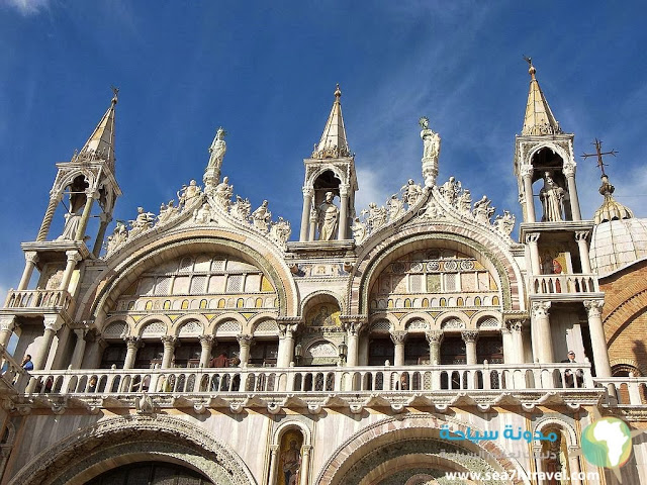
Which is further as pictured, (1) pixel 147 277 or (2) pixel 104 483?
(1) pixel 147 277

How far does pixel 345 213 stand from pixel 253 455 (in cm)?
794

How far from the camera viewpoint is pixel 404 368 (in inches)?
696

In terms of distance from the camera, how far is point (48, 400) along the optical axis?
18359mm

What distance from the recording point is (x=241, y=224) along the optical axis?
902 inches

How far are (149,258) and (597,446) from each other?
12.9 metres

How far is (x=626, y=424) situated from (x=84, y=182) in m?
16.6

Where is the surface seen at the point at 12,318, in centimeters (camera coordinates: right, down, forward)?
(-800, 196, 2109)

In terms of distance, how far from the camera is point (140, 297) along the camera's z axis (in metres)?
22.7

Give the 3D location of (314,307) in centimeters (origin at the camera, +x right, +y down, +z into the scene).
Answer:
(-23, 172, 2162)

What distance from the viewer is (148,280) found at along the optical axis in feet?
75.7

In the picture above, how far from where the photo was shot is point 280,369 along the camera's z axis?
18.1 metres

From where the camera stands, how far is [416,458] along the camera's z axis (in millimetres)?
16984

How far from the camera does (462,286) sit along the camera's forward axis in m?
21.5

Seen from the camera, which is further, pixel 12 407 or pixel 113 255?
pixel 113 255

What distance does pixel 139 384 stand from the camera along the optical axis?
18.7m

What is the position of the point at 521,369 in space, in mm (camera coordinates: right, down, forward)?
(4216, 2706, 17484)

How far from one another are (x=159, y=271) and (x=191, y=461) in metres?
6.99

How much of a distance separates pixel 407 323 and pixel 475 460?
16.6ft

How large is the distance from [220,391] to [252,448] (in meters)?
1.49
